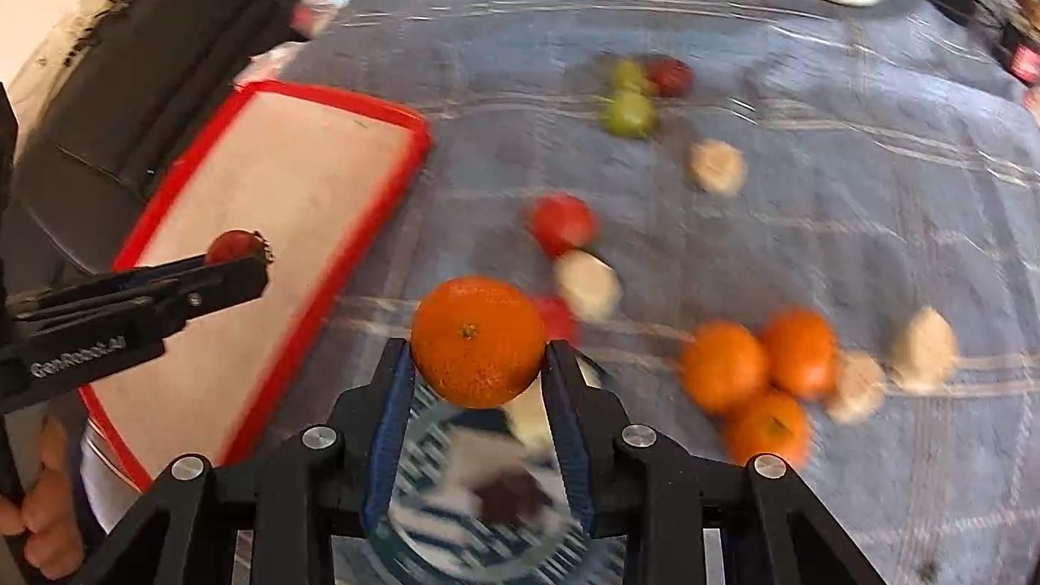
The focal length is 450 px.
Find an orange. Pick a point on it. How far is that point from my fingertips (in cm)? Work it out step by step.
Where the fingertips would meet: pixel (477, 360), depth ≈ 12.9 cm
Orange: pixel (477, 334), depth ≈ 10.7 cm
Ahead = object depth − fingertip depth = 10.7 − 12.9 = -2.2 cm
Right of the fingertips ≈ 0.0 cm
Down from the fingertips ≈ -1.3 cm
Distance = √(ahead² + right² + down²) = √((-2.2)² + 0.0² + (-1.3)²) = 2.6 cm
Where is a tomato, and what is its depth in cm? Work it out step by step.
Pixel: (562, 222)
Opposite edges: (533, 236), (589, 208)
Apparent size = √((589 − 533)² + (236 − 208)²) = 63 px
True size ≈ 3.0 cm
Depth = focal length × true size / apparent size = 450 × 3.0 / 63 = 21.4 cm
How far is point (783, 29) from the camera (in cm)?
22.8
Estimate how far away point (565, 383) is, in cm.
9.5
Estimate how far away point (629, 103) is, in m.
0.243
